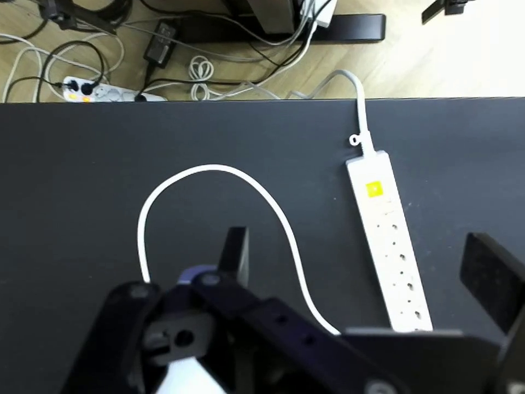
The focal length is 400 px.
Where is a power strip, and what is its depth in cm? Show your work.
Location: (371, 173)
Edges: (370, 250), (410, 239)
Apparent size = sqrt((410 - 370)**2 + (250 - 239)**2) = 41 px
Physical size ~ 5.2 cm
Distance from the camera = focal length * physical size / apparent size = 400 * 5.2 / 41 = 50.7 cm
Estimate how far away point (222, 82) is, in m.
1.270
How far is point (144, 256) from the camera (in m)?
0.572
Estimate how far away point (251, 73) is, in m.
1.259
